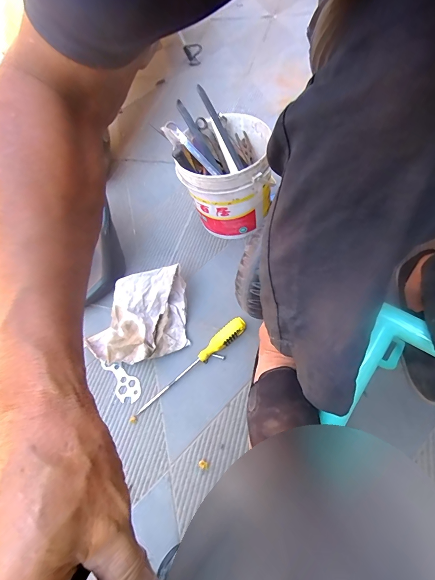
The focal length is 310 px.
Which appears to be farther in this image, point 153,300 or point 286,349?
point 153,300

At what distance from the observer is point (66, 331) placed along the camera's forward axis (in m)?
0.178

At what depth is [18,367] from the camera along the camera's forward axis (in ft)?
0.533

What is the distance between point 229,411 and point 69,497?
42.0cm

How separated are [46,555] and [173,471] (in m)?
0.414

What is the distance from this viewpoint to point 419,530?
0.424m

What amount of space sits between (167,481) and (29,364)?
434mm

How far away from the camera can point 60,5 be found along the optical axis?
174 millimetres

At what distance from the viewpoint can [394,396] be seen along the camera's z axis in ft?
1.655

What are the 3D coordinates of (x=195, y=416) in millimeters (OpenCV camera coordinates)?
(-37, 218, 545)

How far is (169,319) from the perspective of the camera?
24.61 inches

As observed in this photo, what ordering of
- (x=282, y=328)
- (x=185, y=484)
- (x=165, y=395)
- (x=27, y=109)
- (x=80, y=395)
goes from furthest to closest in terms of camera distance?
(x=165, y=395), (x=185, y=484), (x=282, y=328), (x=27, y=109), (x=80, y=395)

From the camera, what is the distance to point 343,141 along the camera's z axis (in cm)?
15.9

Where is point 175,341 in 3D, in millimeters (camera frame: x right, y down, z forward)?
(-80, 98, 599)

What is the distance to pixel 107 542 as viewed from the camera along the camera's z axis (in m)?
0.156

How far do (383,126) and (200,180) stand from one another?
471 millimetres

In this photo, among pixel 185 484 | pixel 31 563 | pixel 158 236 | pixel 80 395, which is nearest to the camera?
pixel 31 563

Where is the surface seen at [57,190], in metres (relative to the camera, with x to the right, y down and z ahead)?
(-0.103, -0.064, 0.201)

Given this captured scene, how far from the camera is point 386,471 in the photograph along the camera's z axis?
468 millimetres

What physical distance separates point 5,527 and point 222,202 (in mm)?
564

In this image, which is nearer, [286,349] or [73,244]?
[73,244]

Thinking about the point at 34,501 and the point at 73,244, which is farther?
the point at 73,244

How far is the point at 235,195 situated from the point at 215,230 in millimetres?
132
